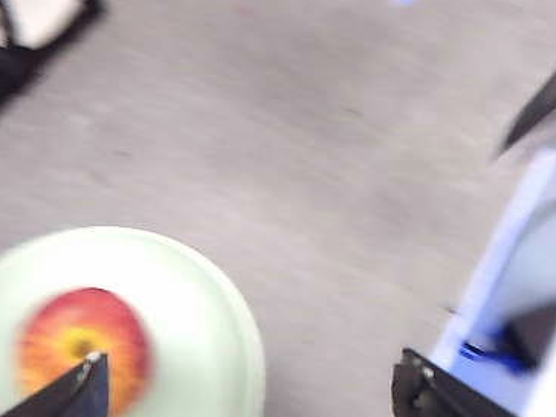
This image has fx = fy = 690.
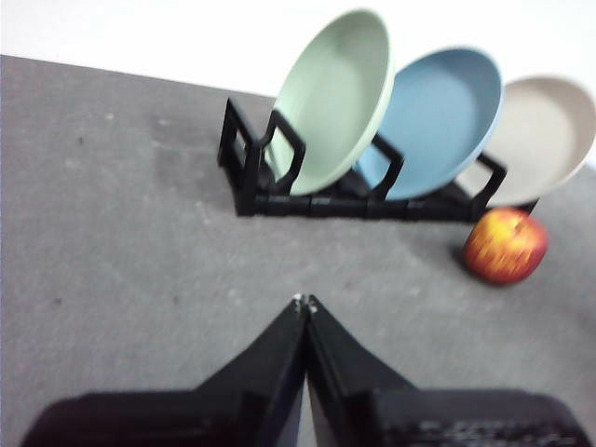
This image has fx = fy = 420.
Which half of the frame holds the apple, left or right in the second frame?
right
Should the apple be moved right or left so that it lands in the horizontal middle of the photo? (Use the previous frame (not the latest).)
right
